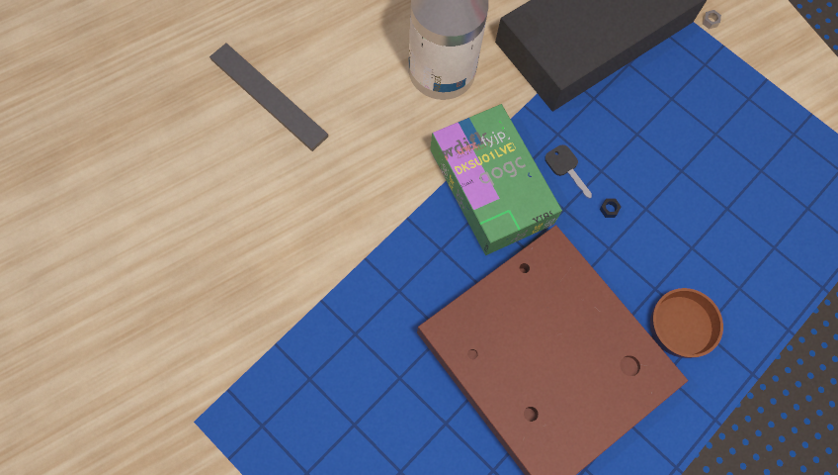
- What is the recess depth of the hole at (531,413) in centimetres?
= 1.4
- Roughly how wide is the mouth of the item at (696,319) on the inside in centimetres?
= 5.7
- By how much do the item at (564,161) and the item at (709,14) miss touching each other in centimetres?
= 20.8
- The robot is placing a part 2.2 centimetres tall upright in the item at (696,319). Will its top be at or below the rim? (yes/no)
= No.
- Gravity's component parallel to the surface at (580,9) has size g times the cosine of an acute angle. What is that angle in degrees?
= 90
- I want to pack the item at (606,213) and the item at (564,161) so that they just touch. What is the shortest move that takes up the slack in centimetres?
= 1.2
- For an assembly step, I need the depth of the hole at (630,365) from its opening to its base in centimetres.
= 0.7
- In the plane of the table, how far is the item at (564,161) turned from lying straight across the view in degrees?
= 57
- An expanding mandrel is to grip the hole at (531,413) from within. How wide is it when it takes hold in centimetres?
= 1.2
